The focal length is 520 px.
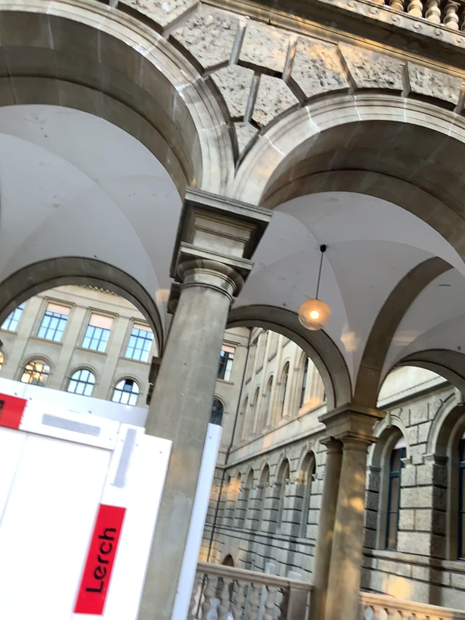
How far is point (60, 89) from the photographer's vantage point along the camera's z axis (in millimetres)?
4734

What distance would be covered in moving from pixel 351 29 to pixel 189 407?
3570 mm

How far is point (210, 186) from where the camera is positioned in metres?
3.67

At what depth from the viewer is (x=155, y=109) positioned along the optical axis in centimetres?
443

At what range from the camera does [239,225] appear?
3553 mm

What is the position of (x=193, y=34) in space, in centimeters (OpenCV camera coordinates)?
(-30, -215, 411)

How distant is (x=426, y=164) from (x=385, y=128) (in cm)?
58

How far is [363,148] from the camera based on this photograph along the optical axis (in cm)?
457

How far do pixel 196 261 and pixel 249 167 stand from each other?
901 mm

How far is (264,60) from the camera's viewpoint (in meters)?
4.13

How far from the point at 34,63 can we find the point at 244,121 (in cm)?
198

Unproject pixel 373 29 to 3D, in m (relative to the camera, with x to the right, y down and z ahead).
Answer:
(1.24, -2.41, 4.53)

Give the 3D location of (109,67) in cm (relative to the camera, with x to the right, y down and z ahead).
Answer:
(-103, -198, 433)

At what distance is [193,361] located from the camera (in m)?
3.19

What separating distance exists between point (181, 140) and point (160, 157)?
0.42 metres

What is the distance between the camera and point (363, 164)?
4820 mm

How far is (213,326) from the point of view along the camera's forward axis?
3.26 metres
